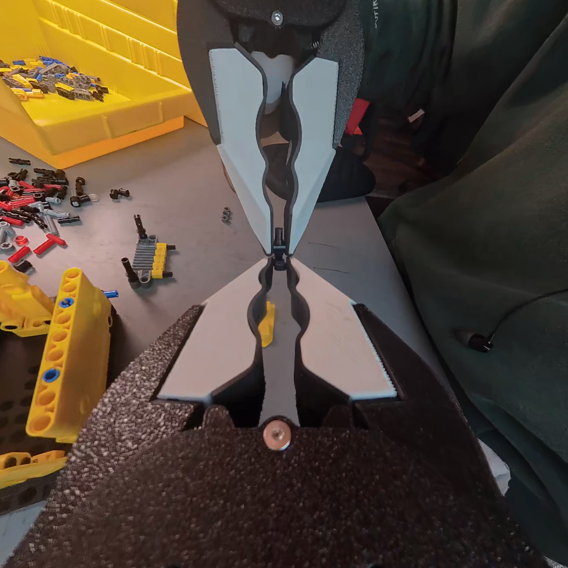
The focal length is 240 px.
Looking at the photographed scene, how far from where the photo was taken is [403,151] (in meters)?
2.421

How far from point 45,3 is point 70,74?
8.5 cm

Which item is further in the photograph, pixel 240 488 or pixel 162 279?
pixel 162 279

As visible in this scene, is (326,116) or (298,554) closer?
(298,554)

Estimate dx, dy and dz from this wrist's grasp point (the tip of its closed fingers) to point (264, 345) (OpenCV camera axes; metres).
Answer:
(-0.015, 0.063, 0.037)

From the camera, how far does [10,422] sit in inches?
4.51

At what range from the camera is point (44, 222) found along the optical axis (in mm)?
213

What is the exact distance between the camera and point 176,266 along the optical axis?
0.217m

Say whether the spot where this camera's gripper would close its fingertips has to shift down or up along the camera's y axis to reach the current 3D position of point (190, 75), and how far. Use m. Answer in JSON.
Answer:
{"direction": "up", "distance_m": 0.085}

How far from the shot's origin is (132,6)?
40.6 centimetres

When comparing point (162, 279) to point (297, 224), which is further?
point (162, 279)

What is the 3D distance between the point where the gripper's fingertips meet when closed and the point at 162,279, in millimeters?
118

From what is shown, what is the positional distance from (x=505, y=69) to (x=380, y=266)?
22.1cm

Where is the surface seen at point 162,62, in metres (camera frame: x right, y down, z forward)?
(-0.163, -0.298, 0.321)

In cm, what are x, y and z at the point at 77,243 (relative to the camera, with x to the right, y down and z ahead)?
(-18.1, -3.6, 20.9)

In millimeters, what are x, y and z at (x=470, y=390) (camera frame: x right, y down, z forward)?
(137, 78, 175)

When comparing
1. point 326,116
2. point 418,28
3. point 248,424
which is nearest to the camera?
point 326,116

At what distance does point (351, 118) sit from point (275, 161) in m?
0.891

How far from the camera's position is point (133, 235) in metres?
0.227

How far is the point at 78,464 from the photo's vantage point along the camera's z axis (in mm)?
50

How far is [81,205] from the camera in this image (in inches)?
9.23

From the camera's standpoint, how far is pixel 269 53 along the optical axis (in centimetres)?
12.9

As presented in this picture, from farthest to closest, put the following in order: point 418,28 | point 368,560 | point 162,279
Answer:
point 418,28 > point 162,279 > point 368,560

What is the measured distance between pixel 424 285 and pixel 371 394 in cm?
19.6

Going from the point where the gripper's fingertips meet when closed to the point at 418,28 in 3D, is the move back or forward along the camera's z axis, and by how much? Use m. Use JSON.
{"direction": "forward", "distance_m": 0.078}

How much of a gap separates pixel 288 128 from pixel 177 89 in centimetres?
28.4

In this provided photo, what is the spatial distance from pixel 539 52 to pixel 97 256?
0.401 m
